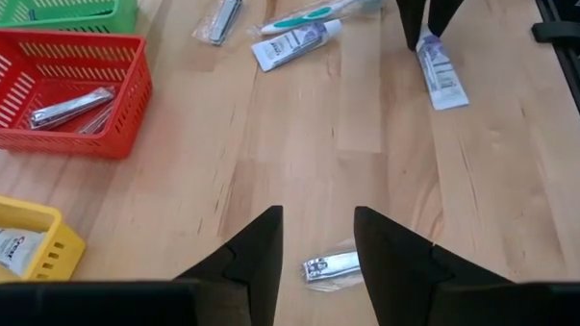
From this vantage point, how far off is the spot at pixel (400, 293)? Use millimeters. 70 mm
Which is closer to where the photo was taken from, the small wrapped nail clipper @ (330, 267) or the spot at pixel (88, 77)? the small wrapped nail clipper @ (330, 267)
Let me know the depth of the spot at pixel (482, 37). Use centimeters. 36.0 cm
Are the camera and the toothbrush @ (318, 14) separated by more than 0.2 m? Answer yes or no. yes
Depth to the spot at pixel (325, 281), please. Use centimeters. 23.8 cm
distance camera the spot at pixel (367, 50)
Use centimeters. 35.3 cm
